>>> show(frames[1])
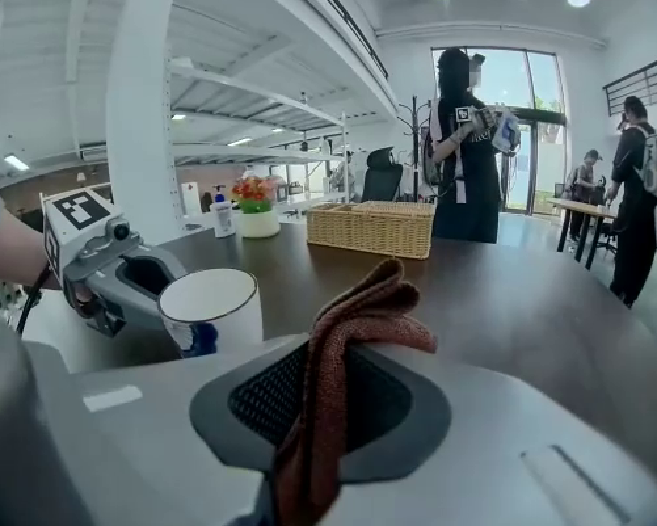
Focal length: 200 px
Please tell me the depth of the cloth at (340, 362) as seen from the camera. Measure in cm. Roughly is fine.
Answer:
9 cm
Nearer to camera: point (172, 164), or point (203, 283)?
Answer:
point (203, 283)
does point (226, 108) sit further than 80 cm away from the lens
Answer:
yes
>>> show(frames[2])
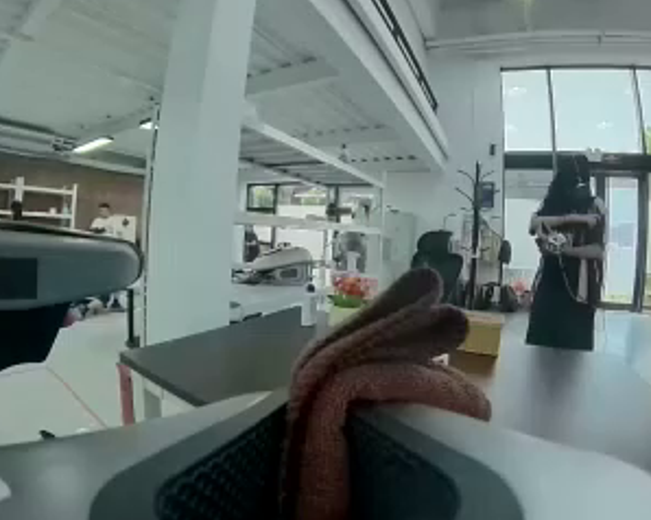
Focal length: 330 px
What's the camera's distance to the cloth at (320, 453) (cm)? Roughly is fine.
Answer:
9 cm
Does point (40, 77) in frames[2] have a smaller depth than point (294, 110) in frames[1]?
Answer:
no
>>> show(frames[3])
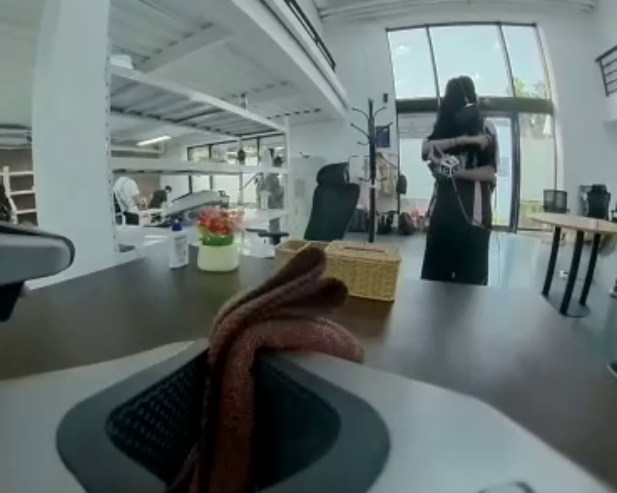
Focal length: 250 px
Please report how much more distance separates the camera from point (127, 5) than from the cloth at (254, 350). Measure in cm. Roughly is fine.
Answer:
107 cm
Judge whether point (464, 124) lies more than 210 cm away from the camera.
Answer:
no
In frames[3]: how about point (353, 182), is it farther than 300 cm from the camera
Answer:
no
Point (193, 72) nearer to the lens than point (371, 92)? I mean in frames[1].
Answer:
yes
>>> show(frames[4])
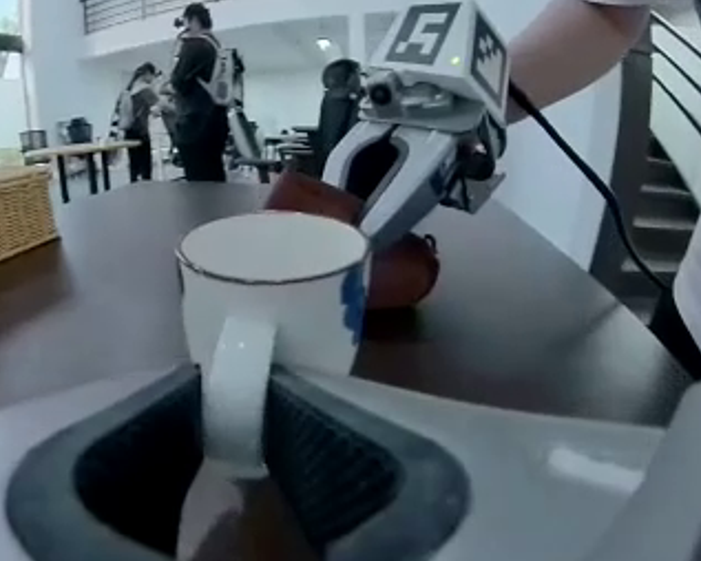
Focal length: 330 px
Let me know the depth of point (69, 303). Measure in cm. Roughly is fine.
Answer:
21 cm
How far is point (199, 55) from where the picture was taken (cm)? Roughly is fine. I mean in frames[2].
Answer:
101 cm
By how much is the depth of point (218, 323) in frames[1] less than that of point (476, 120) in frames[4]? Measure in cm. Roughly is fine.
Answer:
8 cm
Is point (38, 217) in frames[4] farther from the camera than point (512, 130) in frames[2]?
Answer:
no
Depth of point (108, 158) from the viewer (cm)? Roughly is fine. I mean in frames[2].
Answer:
467 cm
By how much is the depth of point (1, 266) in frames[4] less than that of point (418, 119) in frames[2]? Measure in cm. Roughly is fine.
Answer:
359 cm
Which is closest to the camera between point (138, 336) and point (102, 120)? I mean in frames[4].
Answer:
point (138, 336)
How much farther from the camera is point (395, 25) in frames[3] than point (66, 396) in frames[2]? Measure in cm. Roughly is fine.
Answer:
219 cm
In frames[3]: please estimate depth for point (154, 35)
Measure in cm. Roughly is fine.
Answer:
170 cm
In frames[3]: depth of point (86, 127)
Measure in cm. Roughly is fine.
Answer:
59 cm
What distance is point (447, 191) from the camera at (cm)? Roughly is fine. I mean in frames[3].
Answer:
142 cm
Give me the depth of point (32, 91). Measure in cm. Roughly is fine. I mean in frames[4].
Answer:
306 cm
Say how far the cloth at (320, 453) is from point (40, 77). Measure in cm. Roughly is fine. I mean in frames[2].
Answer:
438 cm
